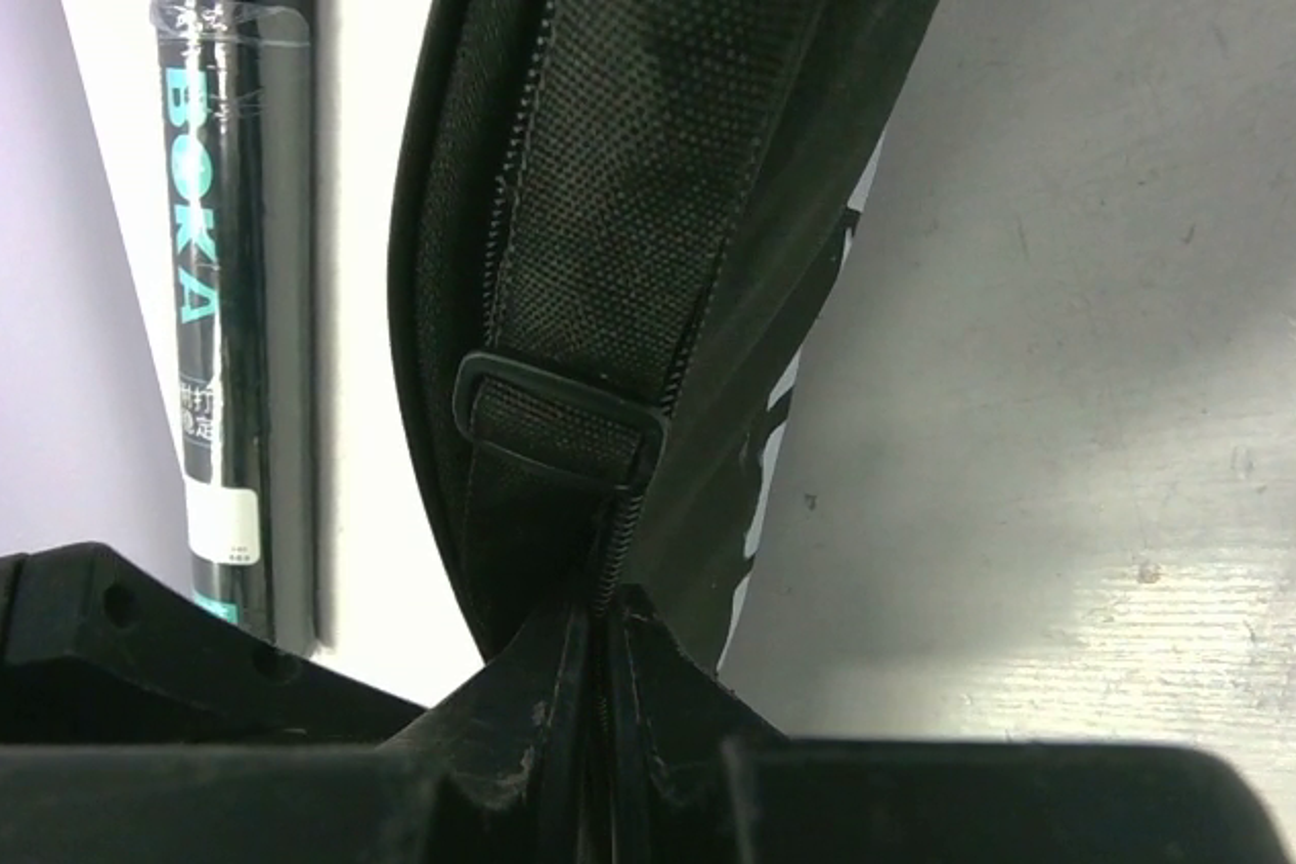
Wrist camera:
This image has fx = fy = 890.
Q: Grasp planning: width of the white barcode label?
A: around 0.04m
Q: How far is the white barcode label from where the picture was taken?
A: around 0.46m
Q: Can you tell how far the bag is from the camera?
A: around 0.10m
